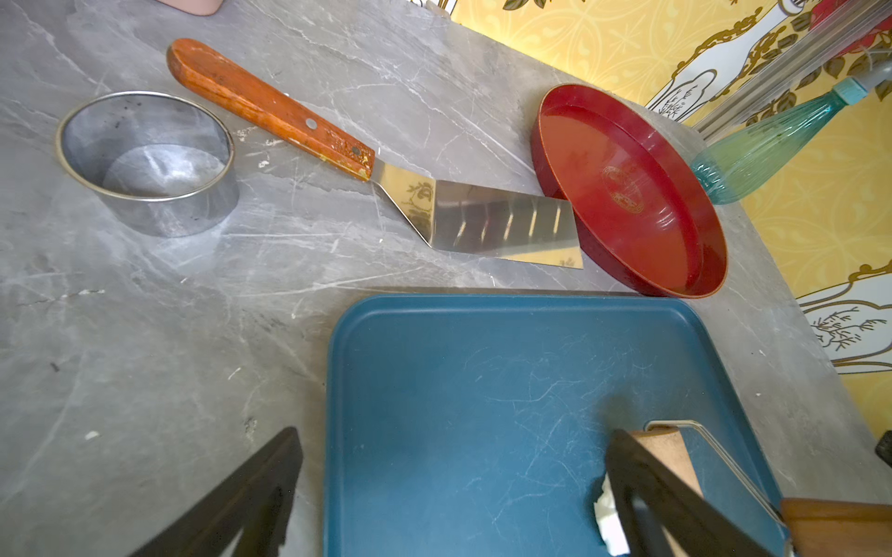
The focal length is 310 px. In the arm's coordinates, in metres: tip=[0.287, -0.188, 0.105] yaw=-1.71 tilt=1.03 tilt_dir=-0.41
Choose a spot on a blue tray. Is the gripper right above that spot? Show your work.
Blue tray: at (484, 391)
Where the gripper would land: (377, 448)
Offset right in the image ≈ 0.070 m
Offset up in the image ≈ 0.033 m
Image right, in the arm's axes = (cos(yaw), sin(yaw)) = (cos(-1.71), sin(-1.71)) = (-0.139, -0.990)
Image up, in the arm's axes = (-sin(yaw), cos(yaw)) = (0.990, -0.139)
Move = offset right × image right + offset up × image up = 0.070 × (-0.139, -0.990) + 0.033 × (0.990, -0.139) = (0.023, -0.074) m
Target = tip + move = (0.287, -0.188) + (0.023, -0.074) = (0.310, -0.262) m
Distance to move = √(0.023² + (-0.074)²) = 0.077 m
Lined up (within 0.02 m)? 0.077 ≥ 0.02, so no
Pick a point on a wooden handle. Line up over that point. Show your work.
Wooden handle: at (209, 74)
Where the gripper would land: (377, 448)
Offset right in the image ≈ -0.122 m
Offset up in the image ≈ 0.167 m
Image right, in the arm's axes = (cos(yaw), sin(yaw)) = (cos(-1.71), sin(-1.71)) = (-0.139, -0.990)
Image up, in the arm's axes = (-sin(yaw), cos(yaw)) = (0.990, -0.139)
Move = offset right × image right + offset up × image up = -0.122 × (-0.139, -0.990) + 0.167 × (0.990, -0.139) = (0.182, 0.098) m
Target = tip + move = (0.287, -0.188) + (0.182, 0.098) = (0.469, -0.090) m
Distance to move = √(0.182² + 0.098²) = 0.207 m
Lined up already (within 0.02 m)? 0.207 ≥ 0.02, so no
